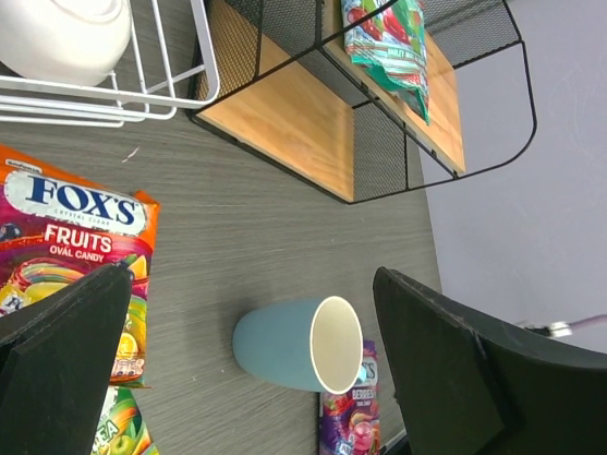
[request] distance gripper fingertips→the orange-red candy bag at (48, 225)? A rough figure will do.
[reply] That's about 18 centimeters.
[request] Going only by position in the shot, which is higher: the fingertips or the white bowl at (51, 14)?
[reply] The white bowl at (51, 14) is higher in the shot.
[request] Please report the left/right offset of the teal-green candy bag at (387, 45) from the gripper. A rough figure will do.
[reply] Estimate: 10 centimeters right.
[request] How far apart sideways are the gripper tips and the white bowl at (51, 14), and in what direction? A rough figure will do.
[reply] For the white bowl at (51, 14): 12 centimeters left.
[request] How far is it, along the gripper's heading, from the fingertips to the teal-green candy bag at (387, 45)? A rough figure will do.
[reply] About 23 centimeters along the axis.
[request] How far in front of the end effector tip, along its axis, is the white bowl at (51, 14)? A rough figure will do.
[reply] That'd be 18 centimeters.
